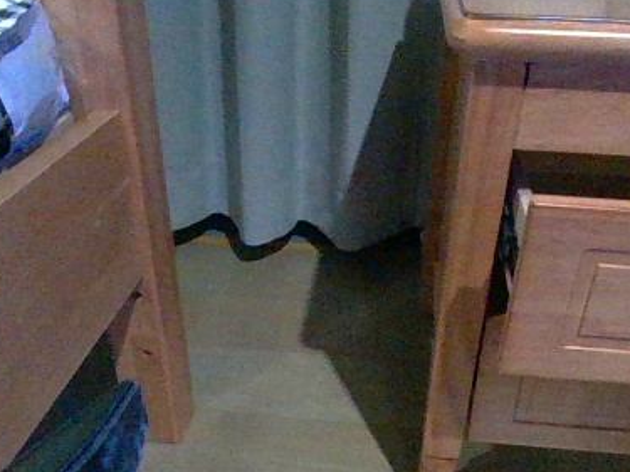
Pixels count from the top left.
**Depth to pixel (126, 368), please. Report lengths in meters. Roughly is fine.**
Estimated at 0.64 m.

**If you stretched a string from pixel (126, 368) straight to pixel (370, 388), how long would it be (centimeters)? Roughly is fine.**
~31 cm

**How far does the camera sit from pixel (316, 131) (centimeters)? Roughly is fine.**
Somewhere near 99 cm.

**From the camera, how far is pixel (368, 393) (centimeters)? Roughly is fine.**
Depth: 82 cm.

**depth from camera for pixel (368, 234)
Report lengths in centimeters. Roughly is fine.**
That's 104 cm.

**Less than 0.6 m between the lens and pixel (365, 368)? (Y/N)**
N.

